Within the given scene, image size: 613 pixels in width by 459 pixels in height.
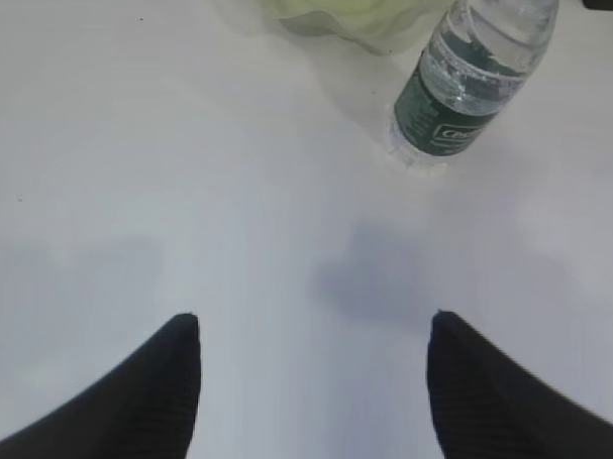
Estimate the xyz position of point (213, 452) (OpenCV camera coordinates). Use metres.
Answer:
(-0.054, 0.129, 0.293)

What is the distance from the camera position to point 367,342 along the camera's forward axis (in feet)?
1.05

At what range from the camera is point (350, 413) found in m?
0.31

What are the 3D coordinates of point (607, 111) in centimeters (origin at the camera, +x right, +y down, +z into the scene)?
(23.9, -9.4, 39.6)

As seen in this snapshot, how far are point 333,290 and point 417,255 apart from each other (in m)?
0.06

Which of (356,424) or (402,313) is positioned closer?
(356,424)

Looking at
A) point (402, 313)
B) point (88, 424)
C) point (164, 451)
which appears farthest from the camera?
point (402, 313)

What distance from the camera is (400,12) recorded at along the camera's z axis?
394mm

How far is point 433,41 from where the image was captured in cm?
27.7

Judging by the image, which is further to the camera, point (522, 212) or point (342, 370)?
point (522, 212)

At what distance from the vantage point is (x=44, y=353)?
299 millimetres

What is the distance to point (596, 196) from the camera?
1.216 ft

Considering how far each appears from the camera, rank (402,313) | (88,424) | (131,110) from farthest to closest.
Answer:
1. (131,110)
2. (402,313)
3. (88,424)

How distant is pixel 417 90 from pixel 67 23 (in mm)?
264

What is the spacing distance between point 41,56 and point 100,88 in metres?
0.05

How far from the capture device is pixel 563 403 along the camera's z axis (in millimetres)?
82

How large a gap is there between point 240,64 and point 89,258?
178 millimetres

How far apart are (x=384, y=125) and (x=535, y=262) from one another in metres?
0.14

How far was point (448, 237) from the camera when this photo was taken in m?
0.35

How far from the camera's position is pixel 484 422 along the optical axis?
0.09 meters

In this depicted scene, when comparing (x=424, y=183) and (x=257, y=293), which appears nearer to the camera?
(x=257, y=293)

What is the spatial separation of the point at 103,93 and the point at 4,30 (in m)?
0.09

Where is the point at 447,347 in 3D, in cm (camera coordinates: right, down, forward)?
(3.0, 2.5, 10.6)
